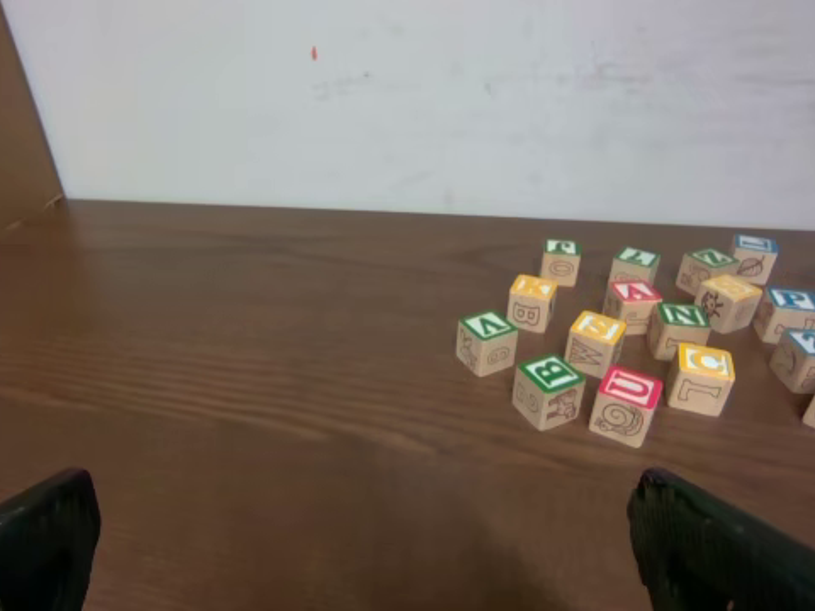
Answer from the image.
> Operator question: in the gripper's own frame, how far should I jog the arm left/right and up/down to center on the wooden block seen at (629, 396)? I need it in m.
In gripper coordinates, pointing the fingers straight at the wooden block seen at (629, 396) calls for a shift of 0.153 m to the right and 0.111 m down.
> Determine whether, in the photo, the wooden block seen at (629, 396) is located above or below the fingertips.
The wooden block seen at (629, 396) appears above the fingertips in the photo.
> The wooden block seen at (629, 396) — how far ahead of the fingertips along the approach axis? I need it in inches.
The wooden block seen at (629, 396) is 7.4 in ahead.
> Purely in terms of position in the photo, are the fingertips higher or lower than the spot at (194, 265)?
The fingertips are lower in the photo.
